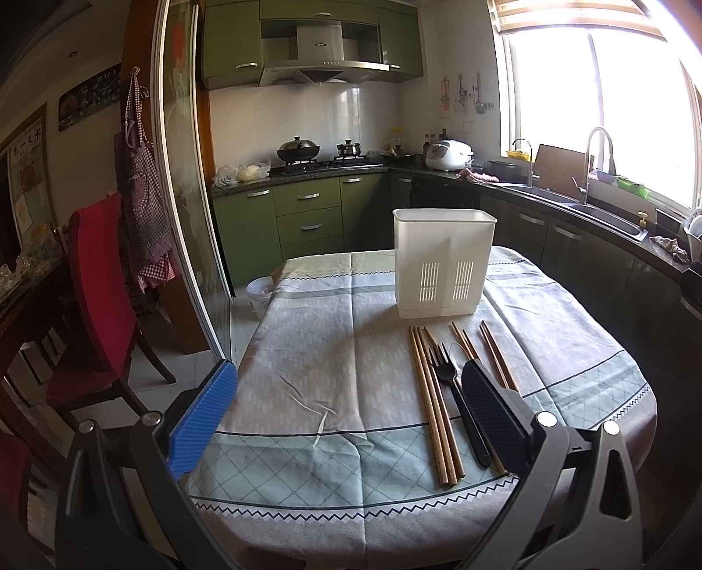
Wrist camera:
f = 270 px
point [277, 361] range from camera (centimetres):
35
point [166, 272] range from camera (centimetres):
108
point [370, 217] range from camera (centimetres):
202
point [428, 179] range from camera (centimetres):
150
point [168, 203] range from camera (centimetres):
70
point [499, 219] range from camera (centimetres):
110
